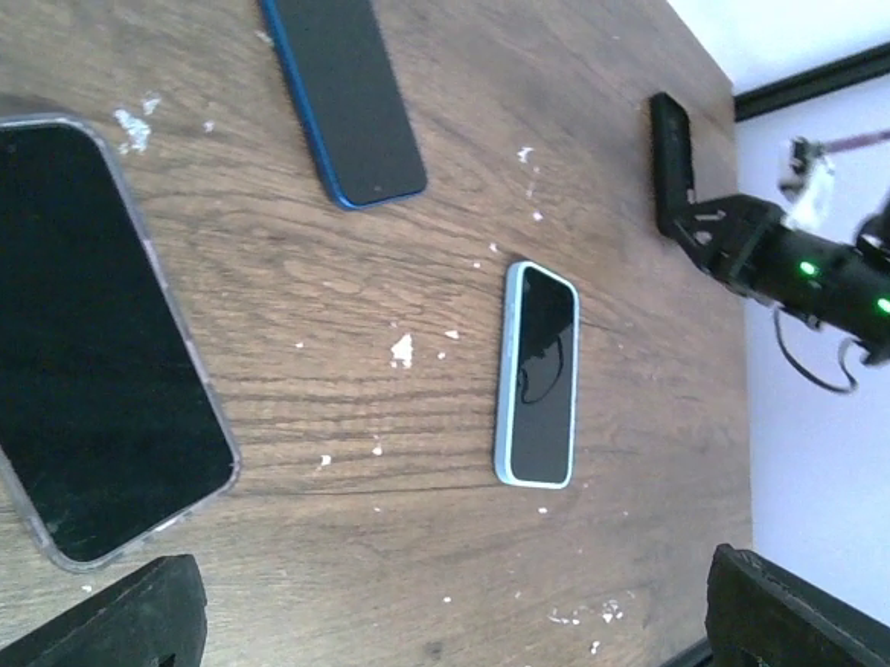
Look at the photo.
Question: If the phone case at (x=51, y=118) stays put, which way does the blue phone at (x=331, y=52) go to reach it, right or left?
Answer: left

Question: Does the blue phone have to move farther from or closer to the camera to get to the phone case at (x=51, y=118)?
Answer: closer

